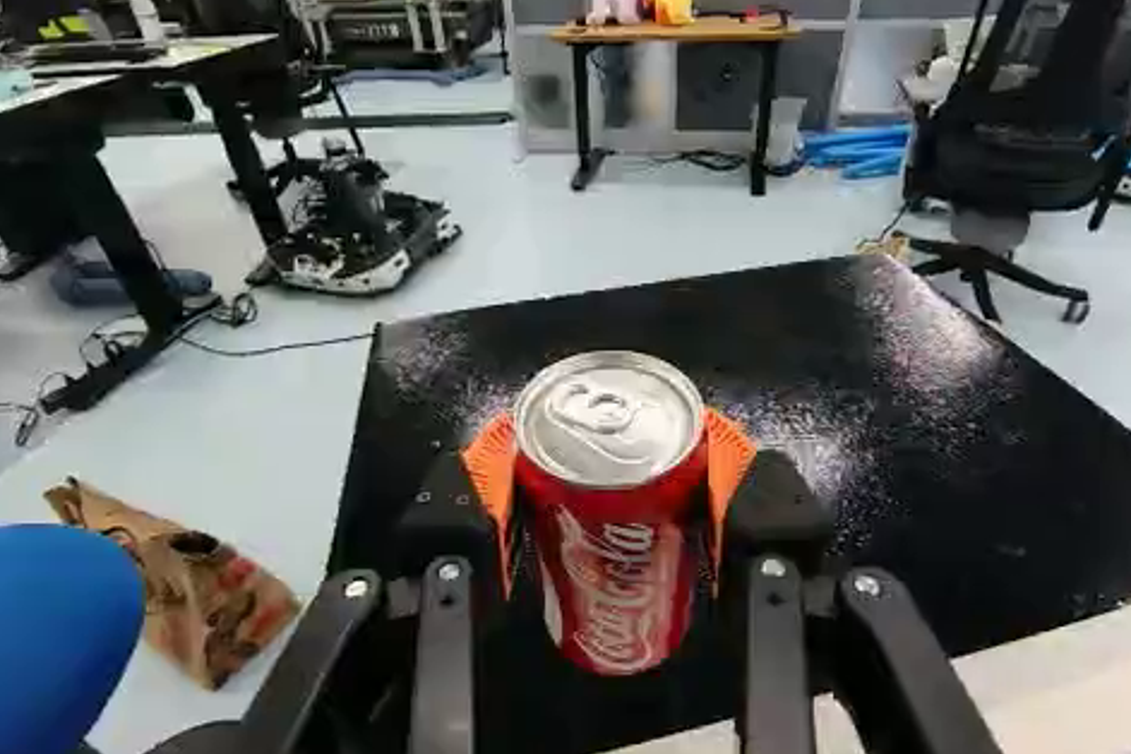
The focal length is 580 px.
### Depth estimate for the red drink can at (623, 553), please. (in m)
That's 0.160m.

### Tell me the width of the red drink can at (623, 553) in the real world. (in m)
Probably around 0.044m.

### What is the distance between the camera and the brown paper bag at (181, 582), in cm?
Around 90.3cm.

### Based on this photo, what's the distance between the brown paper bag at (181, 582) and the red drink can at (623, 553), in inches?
Looks like 41.7in.

